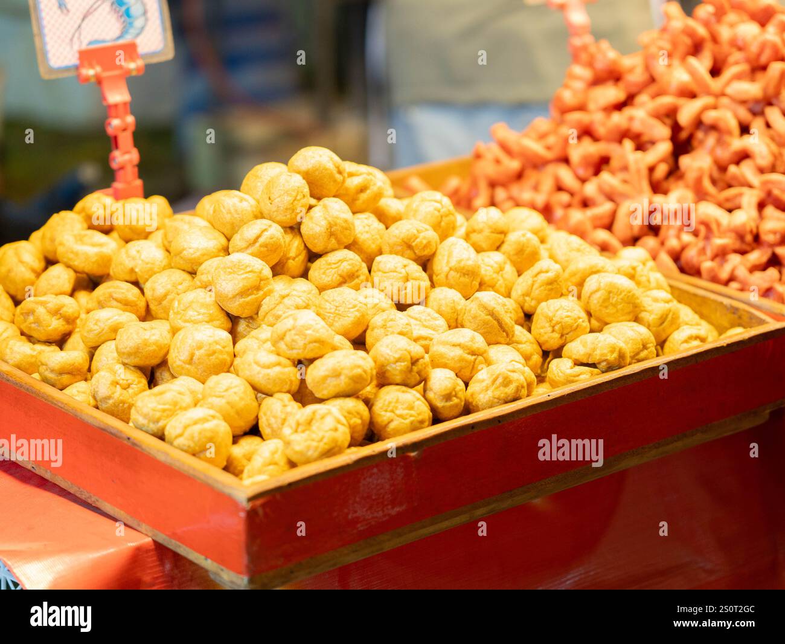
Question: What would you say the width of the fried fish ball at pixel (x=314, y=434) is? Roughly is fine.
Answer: I'd say 4 cm.

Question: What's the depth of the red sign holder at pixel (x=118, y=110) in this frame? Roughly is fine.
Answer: It's about 105 cm away.

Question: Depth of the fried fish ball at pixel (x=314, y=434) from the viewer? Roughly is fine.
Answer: Depth: 79 cm.

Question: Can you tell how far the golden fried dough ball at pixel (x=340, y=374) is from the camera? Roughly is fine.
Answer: It's roughly 82 cm from the lens.

